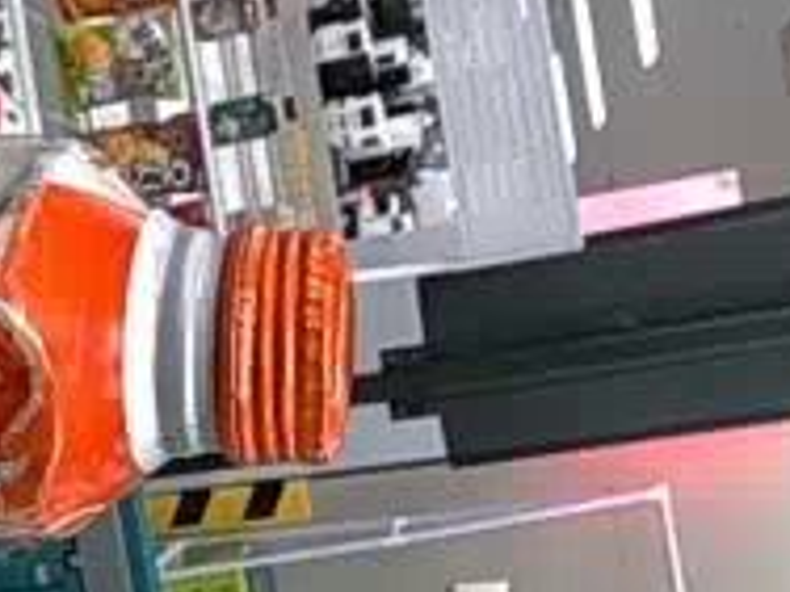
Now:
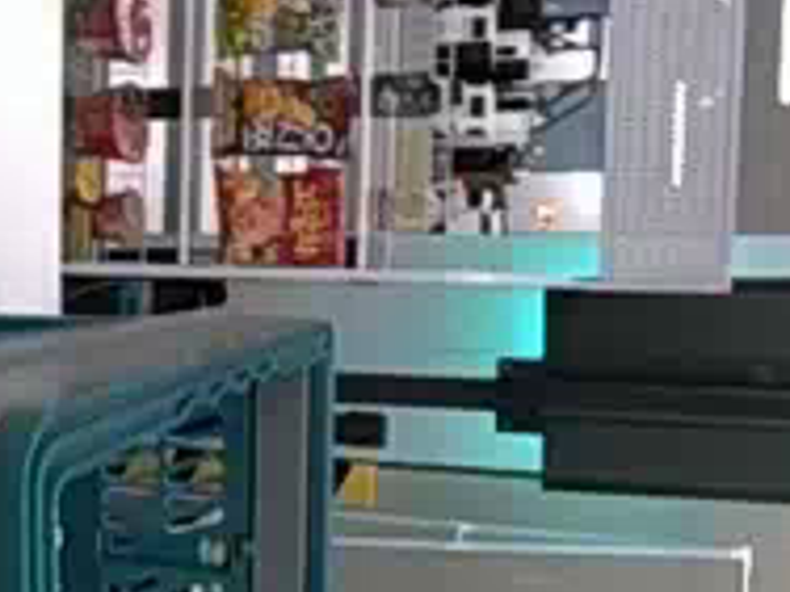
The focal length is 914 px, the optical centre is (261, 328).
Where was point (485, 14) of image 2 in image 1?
[358, 28]
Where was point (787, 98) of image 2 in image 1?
[648, 61]
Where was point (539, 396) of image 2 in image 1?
[428, 379]
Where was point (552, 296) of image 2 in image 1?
[423, 283]
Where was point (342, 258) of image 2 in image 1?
hidden
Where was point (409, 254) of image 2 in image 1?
hidden
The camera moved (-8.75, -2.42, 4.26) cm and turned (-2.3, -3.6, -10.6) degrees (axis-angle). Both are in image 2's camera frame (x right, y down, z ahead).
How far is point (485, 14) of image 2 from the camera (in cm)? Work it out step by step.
In image 1: (358, 28)
Lens distortion: small
Without the rotation = (358, 28) rotated by (2.3, 3.6, 10.6) degrees = (477, 13)
Shift in x = 477 - 485 = -8 px, too small to triangulate
Depth ≈ 792.6 cm
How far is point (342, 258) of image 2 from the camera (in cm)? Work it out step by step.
In image 1: hidden, so can't triangulate
Depth ≈ 157.2 cm
